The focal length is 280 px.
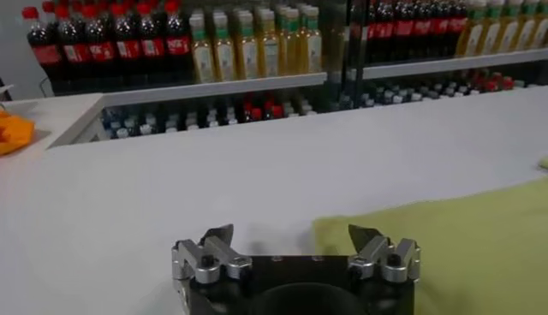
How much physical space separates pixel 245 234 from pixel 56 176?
25.9cm

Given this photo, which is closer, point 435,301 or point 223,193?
point 435,301

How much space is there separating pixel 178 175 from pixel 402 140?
11.64 inches

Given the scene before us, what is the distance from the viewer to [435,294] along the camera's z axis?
192 millimetres

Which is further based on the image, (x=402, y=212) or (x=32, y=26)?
(x=32, y=26)

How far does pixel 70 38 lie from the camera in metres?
0.769

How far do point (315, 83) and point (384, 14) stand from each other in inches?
12.39

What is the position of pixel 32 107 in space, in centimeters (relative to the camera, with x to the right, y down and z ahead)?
(-49.6, -11.1, 57.2)

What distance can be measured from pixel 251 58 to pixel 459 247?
811mm

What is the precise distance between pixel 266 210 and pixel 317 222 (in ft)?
0.165

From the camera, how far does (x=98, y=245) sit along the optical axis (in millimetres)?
245

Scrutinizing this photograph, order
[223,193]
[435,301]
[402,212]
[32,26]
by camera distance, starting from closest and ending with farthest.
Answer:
[435,301], [402,212], [223,193], [32,26]

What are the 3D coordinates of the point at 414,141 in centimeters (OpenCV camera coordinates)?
(19.1, -2.7, 38.2)

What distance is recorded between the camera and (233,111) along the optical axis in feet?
3.478

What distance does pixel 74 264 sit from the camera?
229 millimetres

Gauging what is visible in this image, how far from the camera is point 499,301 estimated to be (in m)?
0.185

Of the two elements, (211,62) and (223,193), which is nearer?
(223,193)

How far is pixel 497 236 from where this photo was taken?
0.768 feet

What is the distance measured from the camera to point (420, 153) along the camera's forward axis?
0.356 metres

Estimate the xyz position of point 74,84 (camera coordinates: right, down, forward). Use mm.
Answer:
(-591, -228, 826)

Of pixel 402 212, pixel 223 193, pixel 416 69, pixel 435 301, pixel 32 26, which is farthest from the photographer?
pixel 416 69

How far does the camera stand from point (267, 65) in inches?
36.17

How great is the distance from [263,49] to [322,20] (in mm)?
217
